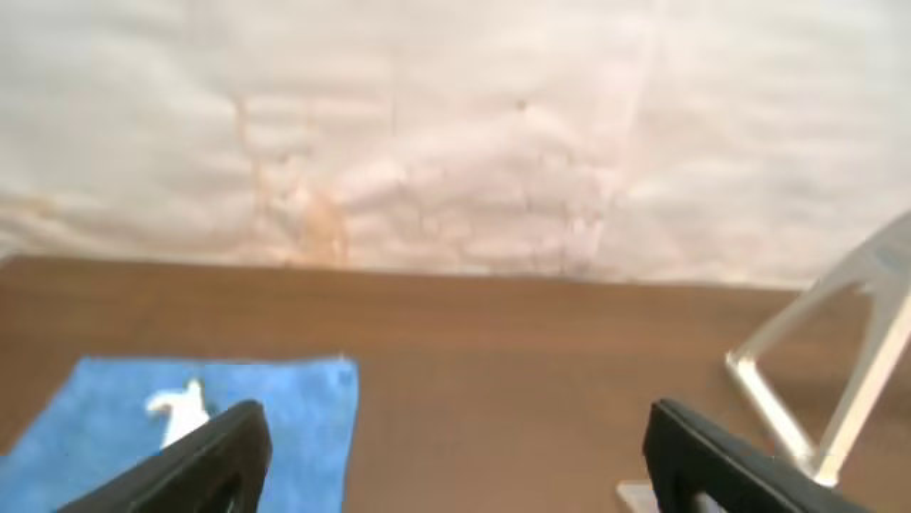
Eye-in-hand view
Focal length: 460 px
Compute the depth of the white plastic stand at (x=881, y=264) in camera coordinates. 0.394 meters or so.
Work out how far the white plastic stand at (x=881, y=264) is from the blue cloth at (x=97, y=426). It's about 0.713 meters.
